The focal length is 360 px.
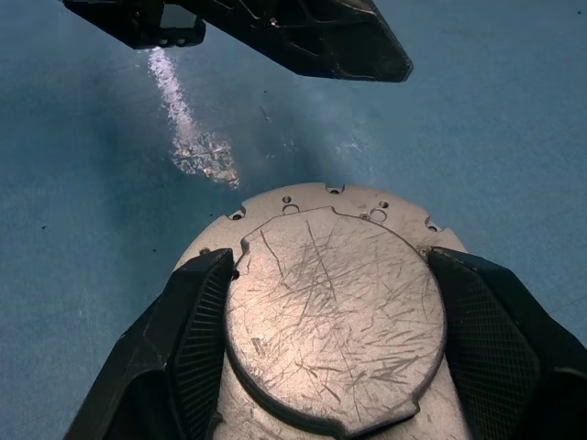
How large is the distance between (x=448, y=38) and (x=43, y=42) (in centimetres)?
25.9

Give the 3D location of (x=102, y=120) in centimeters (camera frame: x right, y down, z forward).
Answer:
(-9.9, -5.3, 19.1)

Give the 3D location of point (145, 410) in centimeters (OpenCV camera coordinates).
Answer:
(-2.4, 3.2, 6.0)

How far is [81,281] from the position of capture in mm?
142

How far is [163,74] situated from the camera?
0.695 feet

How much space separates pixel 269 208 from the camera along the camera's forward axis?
4.44 inches

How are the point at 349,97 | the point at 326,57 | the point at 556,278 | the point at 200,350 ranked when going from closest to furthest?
the point at 200,350, the point at 326,57, the point at 556,278, the point at 349,97

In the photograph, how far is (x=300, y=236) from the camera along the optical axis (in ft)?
0.33

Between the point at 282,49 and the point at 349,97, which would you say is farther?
the point at 349,97

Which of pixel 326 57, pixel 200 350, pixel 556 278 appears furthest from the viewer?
pixel 556 278

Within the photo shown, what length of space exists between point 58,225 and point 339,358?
0.14 metres

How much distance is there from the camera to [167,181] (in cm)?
17.0

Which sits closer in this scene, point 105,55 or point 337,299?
point 337,299

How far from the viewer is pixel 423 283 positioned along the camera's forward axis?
3.55 inches

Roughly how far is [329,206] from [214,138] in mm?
101

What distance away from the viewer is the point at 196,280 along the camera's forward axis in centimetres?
8.0

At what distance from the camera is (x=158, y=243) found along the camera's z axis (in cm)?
15.2

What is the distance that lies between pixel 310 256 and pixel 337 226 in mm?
12

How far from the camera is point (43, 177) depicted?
0.556ft

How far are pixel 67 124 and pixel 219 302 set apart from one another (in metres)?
0.16

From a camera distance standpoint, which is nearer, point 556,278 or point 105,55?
point 556,278

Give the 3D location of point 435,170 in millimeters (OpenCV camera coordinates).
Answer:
(71, -25, 178)
